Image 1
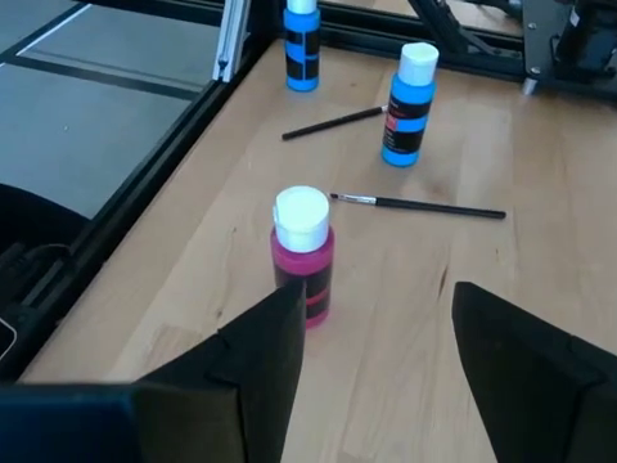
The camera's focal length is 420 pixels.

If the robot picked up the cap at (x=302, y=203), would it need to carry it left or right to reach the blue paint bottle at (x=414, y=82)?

right

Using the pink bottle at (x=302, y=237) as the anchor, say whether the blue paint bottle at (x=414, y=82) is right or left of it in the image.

right

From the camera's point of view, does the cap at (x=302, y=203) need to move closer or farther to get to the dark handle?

farther

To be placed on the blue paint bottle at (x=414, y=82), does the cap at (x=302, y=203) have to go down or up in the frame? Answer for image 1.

up

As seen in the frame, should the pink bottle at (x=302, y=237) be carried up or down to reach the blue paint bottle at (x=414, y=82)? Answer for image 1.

up

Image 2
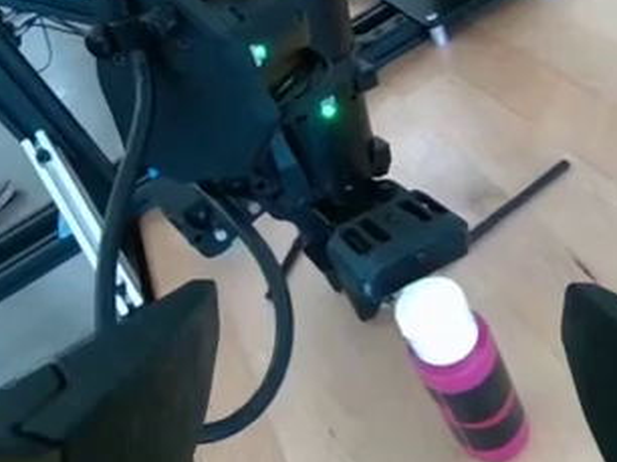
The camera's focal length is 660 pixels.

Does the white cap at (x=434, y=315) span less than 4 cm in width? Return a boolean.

true

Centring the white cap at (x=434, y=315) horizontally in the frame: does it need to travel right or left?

left

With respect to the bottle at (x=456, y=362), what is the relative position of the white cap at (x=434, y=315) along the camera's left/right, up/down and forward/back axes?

left 1 cm / up 2 cm / back 1 cm

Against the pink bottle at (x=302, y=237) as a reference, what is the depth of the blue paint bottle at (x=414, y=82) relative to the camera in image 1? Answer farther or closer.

farther

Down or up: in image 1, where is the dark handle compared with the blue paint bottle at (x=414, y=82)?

down

